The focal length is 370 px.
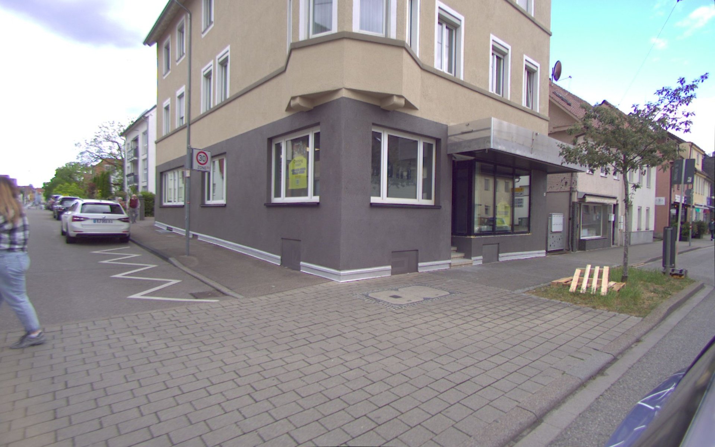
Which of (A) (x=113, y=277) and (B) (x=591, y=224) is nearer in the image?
(A) (x=113, y=277)

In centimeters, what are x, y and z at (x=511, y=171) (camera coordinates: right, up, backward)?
(601, 175, -1403)

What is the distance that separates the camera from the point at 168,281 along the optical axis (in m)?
7.56

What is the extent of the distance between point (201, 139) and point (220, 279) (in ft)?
26.8

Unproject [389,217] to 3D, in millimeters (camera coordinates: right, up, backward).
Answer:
(817, 33, -8259)

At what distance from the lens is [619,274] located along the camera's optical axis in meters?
8.44

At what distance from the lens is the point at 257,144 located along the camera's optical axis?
10.3 m

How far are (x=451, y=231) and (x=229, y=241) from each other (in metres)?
6.96

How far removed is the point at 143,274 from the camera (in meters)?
8.00

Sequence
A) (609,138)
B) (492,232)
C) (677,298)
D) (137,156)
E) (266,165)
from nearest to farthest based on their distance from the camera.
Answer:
(677,298) < (609,138) < (266,165) < (492,232) < (137,156)

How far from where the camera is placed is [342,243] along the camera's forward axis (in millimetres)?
7459

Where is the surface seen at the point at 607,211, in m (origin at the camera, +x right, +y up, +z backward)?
(12.64, 0.36, -18.37)

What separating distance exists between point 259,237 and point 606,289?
8069mm

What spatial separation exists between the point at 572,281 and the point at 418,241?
3298 mm

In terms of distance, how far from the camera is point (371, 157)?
7.86 m

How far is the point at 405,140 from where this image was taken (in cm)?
1062

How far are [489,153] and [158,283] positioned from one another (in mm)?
8514

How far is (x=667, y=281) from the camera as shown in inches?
331

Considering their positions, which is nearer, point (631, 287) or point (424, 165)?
point (631, 287)

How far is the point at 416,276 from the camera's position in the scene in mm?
8196

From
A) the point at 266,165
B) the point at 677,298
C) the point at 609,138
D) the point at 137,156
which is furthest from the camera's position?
the point at 137,156

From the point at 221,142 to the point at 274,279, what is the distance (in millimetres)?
6622

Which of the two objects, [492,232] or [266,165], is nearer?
[266,165]
